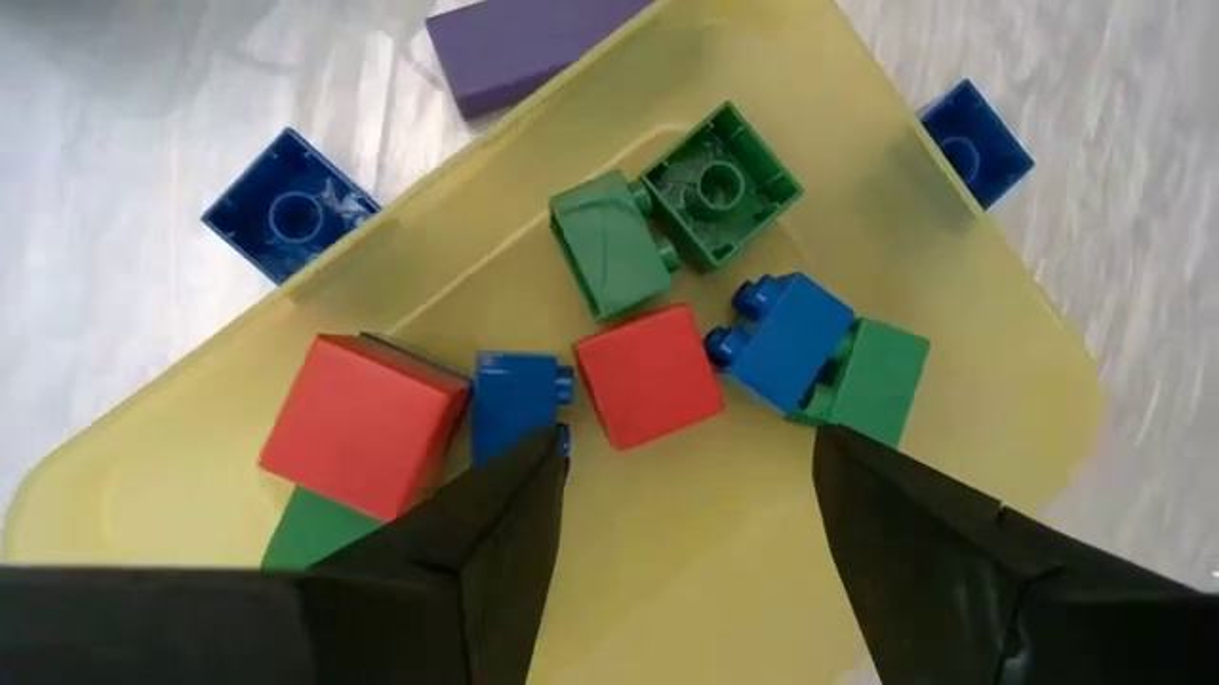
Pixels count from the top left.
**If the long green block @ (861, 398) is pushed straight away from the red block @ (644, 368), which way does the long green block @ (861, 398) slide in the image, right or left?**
Right

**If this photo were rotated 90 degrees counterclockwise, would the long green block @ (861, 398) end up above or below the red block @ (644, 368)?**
Above

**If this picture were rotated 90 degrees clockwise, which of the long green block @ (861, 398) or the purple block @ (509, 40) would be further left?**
The long green block

